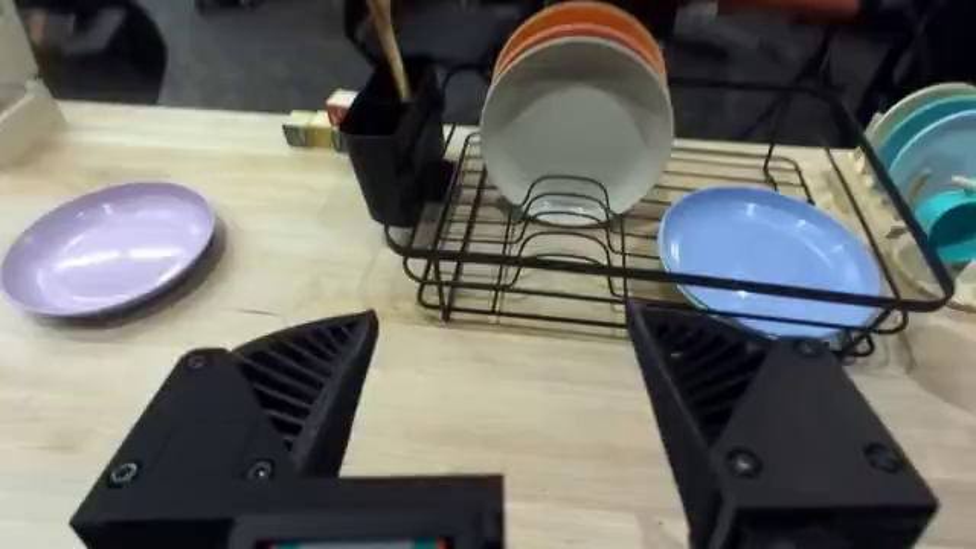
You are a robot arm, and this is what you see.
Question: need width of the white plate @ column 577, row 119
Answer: 174 mm

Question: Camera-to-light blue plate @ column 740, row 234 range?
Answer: 511 mm

